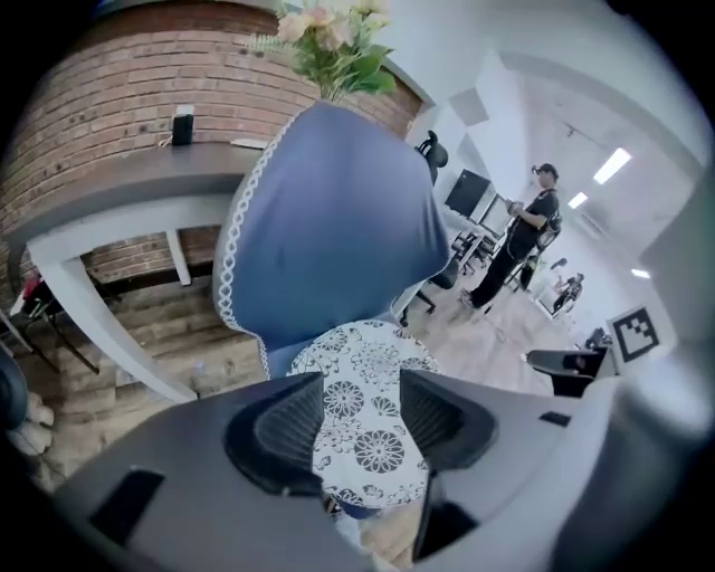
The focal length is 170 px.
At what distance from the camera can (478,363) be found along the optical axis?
1.140m

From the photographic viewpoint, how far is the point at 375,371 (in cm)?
34.7

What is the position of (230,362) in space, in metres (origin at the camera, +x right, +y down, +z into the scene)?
(-0.543, 0.329, 0.582)

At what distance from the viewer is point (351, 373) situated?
1.072 feet

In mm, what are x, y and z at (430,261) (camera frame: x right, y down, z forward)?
(180, -59, 398)

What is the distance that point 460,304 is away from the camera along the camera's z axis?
1.717 meters

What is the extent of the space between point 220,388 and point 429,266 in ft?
2.808

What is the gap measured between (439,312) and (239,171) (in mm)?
1880

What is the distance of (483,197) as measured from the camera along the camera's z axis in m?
1.424

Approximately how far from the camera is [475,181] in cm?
140.9

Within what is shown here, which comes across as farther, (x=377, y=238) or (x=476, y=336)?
(x=476, y=336)

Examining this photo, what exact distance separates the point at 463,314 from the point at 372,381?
165.5cm

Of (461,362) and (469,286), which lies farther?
(469,286)

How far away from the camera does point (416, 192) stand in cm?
29.0

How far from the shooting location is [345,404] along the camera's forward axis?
28.5 cm

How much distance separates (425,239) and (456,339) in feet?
4.124

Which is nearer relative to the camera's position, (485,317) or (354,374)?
(354,374)
